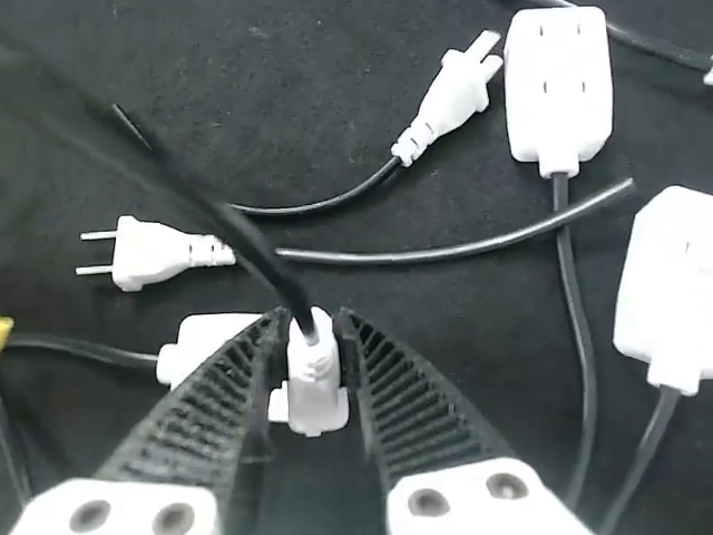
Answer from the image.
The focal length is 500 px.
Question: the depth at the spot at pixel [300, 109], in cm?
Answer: about 19.2 centimetres

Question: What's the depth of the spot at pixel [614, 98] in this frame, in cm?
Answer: about 17.9 centimetres

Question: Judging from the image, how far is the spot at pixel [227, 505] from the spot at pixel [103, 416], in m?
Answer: about 0.108 metres

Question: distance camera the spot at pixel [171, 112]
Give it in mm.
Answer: about 198 millimetres

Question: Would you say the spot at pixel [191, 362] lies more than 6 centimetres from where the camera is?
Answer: yes

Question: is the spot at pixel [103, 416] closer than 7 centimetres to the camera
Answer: no

